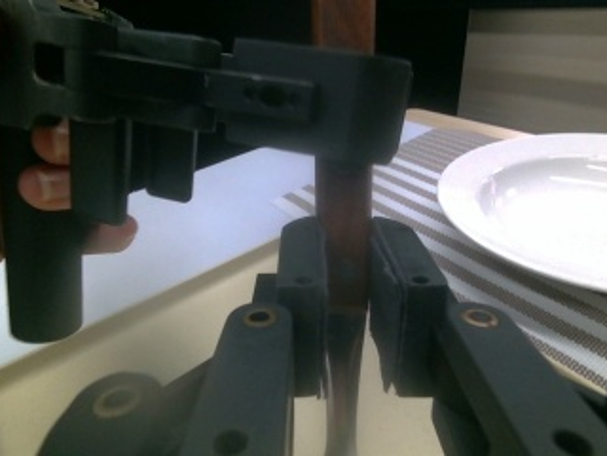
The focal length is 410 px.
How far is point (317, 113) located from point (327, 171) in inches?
0.50

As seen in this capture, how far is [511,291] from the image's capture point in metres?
0.252

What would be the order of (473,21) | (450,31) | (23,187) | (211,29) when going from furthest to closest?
(473,21)
(450,31)
(211,29)
(23,187)

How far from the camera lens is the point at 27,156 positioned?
0.481 ft

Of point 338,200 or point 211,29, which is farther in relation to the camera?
point 211,29

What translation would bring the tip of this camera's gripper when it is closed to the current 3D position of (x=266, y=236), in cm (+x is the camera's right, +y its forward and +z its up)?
(-4.0, 23.2, -0.1)

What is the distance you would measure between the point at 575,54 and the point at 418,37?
0.527 meters

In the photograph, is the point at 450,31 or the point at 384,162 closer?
the point at 384,162

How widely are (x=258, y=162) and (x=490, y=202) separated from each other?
0.859 ft

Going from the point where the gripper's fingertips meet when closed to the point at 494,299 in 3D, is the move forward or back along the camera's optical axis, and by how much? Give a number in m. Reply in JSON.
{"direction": "forward", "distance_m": 0.137}

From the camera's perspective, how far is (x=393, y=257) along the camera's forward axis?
0.261 feet

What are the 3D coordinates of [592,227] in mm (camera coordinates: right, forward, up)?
(205, 289, 1)

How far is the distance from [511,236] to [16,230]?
0.925 ft

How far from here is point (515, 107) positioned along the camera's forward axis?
55.51 inches

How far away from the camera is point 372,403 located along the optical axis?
199mm

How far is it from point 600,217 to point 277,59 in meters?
0.305

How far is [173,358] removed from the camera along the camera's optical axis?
0.241m

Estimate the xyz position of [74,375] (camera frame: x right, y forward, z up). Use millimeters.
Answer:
(-132, 237, -85)

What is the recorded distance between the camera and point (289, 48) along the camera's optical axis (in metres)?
0.087

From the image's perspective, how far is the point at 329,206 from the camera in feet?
0.291

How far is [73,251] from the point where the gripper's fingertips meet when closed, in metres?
0.119

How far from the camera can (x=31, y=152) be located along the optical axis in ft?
0.479

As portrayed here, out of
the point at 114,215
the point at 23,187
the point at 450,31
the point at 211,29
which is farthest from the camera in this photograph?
the point at 450,31

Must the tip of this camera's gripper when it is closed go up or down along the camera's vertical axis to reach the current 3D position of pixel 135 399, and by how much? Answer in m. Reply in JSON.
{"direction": "down", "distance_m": 0.016}

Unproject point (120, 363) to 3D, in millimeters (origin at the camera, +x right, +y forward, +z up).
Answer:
(-107, 241, -80)
